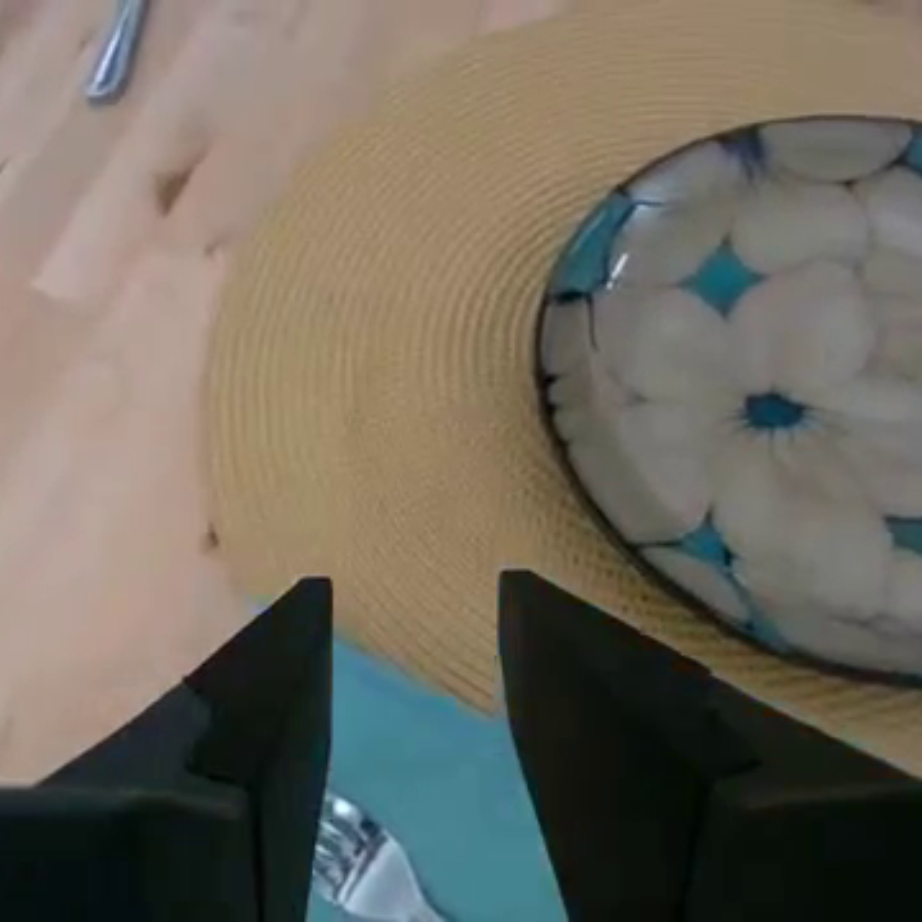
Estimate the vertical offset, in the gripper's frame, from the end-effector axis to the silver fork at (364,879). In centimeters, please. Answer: Move the gripper 14.2 centimeters down.
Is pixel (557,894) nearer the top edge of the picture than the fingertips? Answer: No.
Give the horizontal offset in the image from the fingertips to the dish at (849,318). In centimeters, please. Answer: 17.2 centimeters right, approximately.
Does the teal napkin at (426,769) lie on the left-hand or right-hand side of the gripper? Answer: My answer: right.
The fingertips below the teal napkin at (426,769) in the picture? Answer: No.
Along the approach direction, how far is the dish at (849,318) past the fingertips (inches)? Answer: Around 7.9 inches to go.
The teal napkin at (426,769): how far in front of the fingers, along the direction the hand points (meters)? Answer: That'd be 0.110 meters.
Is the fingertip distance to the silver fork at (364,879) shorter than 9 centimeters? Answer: no
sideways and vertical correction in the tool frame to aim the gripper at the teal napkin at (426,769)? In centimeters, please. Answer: Shift 1.6 centimeters right and 11.7 centimeters down.
